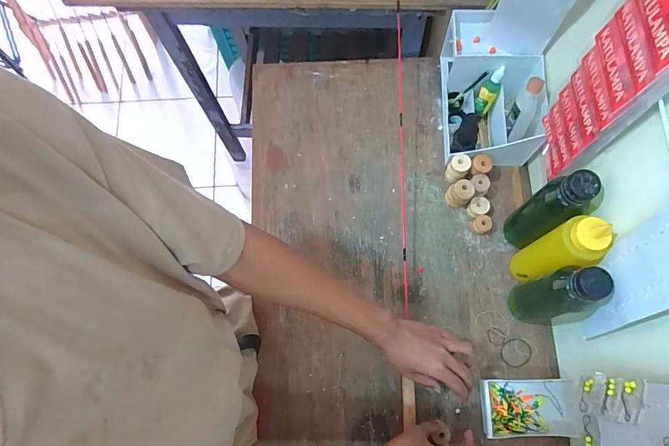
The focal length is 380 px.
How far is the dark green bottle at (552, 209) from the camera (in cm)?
56.7
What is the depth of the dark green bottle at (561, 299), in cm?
53.7
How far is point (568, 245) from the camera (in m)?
0.52
